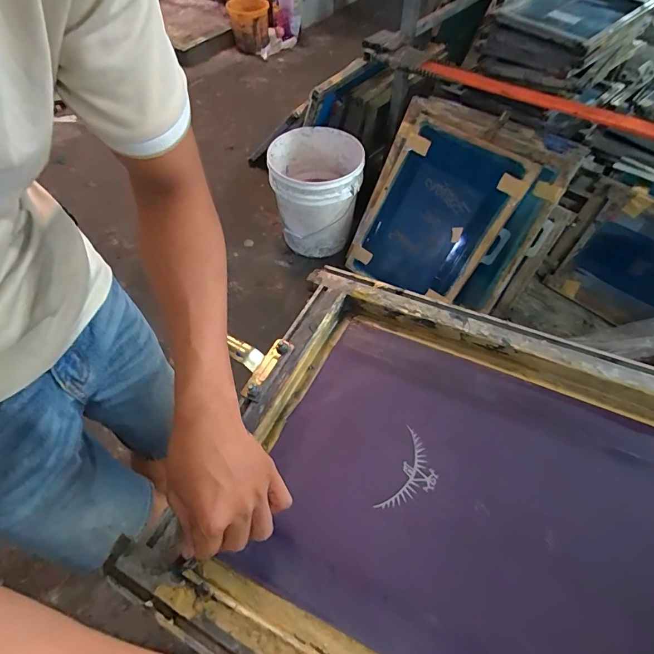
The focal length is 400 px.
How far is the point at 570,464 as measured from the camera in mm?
404

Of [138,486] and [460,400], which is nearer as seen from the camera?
[460,400]

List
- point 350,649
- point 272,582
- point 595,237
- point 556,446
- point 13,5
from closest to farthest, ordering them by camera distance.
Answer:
1. point 13,5
2. point 350,649
3. point 272,582
4. point 556,446
5. point 595,237

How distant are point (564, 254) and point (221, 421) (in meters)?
1.471

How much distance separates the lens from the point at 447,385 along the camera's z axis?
1.550 ft

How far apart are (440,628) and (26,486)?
1.510 ft

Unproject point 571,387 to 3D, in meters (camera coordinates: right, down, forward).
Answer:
(0.280, 0.070, 0.455)

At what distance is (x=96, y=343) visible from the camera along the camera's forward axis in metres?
0.492

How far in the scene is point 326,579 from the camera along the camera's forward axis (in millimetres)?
357

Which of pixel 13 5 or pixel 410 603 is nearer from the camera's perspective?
pixel 13 5

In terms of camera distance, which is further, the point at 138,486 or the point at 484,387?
the point at 138,486

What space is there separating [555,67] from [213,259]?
1.562 meters

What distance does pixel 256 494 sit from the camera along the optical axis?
0.328m

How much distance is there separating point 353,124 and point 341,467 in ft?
4.708

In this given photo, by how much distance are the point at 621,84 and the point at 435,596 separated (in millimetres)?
2107

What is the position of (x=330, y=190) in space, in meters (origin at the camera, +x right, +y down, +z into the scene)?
(0.010, -0.447, 1.297)

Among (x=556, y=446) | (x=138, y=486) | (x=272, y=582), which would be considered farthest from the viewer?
(x=138, y=486)

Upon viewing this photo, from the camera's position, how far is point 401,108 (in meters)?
1.561

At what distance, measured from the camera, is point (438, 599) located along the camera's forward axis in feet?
1.121

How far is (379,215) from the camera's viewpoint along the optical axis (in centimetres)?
140.6

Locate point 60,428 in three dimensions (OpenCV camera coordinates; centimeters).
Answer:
(-32.2, 12.2, 48.0)

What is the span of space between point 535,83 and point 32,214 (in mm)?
1603

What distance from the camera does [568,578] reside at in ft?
1.153
